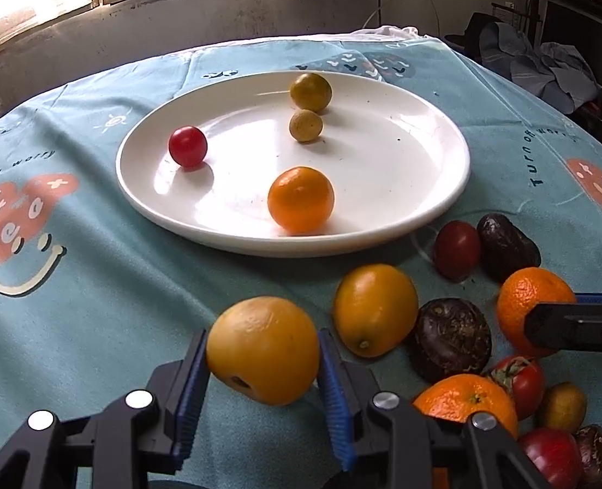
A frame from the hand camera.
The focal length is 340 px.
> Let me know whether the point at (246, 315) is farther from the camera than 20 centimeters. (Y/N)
N.
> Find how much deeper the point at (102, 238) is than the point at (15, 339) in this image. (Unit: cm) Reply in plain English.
That's about 4.7 centimeters.
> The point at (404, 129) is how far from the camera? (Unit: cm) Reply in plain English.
Somewhere near 27.3 centimeters.
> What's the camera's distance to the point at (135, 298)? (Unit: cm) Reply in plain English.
About 15.8 centimeters.
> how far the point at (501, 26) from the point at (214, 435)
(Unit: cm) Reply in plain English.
About 129.6 centimeters.
